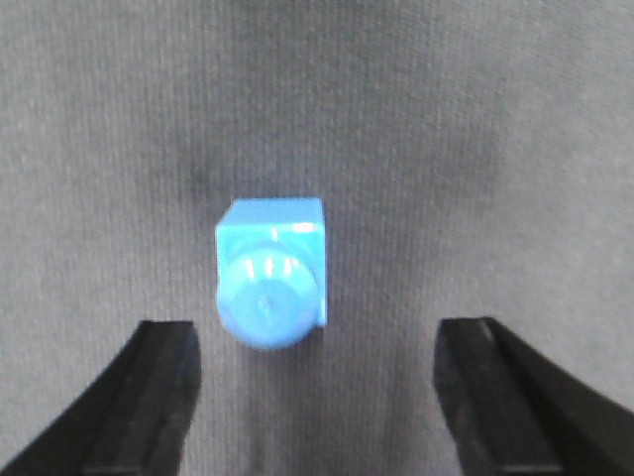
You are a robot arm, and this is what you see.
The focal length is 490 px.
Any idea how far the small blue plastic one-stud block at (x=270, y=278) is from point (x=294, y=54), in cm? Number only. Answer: 7.8
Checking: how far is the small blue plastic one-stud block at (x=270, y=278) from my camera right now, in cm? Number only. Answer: 12.1
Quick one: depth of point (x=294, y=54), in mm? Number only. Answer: 158
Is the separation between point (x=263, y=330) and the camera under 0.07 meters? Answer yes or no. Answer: No
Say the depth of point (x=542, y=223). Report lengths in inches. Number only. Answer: 6.8
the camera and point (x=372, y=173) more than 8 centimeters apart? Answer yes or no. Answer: Yes
